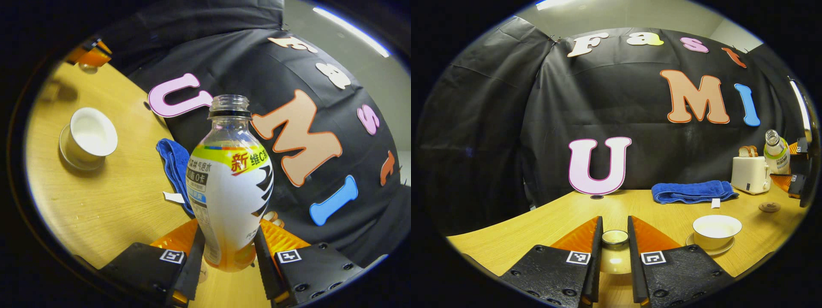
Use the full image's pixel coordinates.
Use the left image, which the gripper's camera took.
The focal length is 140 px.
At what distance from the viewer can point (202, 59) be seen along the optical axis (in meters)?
0.708

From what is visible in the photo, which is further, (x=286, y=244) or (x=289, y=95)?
(x=289, y=95)

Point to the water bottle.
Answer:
(229, 188)

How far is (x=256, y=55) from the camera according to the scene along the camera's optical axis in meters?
0.630

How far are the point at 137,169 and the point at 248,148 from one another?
1.117ft

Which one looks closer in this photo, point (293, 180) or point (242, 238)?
point (242, 238)

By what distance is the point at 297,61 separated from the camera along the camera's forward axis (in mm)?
538

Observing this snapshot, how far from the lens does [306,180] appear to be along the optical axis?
1.661 feet

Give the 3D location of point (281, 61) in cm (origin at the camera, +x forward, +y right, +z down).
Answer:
(57.2, 42.5, -66.2)

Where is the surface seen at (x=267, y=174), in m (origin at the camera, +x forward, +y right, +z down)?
(0.079, 0.038, 0.014)

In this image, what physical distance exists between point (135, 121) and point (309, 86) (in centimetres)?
87.3

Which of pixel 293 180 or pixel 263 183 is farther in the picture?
pixel 293 180

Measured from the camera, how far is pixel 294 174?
0.528 meters

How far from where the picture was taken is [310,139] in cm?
49.8

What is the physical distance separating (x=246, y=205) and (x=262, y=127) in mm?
576

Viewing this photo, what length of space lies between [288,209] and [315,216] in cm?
17.4

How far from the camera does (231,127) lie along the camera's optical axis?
0.090m

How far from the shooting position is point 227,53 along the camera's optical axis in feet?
2.247
